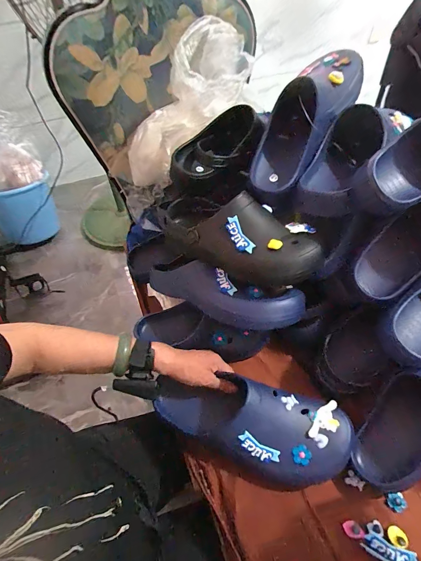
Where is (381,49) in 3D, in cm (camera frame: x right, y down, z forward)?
(106.7, -144.2, 194.8)

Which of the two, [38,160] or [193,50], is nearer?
[193,50]

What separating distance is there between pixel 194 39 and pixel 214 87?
0.287 feet

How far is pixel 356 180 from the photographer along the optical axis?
435mm

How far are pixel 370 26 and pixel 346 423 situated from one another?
235.6 cm

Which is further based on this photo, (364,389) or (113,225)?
(113,225)

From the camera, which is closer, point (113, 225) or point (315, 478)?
point (315, 478)

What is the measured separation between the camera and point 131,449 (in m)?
0.545

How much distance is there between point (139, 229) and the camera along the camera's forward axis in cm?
77.2

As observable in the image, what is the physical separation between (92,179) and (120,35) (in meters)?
1.527

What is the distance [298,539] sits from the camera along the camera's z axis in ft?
1.473

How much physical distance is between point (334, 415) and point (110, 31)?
0.778 meters

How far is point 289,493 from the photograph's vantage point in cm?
48.0

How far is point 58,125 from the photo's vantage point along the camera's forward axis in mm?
1741

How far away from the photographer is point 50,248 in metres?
1.672

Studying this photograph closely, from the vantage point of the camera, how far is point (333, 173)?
512 mm

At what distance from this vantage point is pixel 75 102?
660mm

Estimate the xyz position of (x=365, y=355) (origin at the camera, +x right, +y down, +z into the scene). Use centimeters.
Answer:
(24.3, 11.7, 48.9)

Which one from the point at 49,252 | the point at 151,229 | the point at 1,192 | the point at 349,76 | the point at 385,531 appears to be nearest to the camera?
the point at 385,531

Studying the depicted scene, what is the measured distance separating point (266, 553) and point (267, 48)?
226.0cm

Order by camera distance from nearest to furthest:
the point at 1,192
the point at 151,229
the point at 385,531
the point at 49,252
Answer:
the point at 385,531, the point at 151,229, the point at 1,192, the point at 49,252

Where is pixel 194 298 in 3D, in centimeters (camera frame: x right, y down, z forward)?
(-2.8, 3.0, 54.1)

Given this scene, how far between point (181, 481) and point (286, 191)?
1.687ft
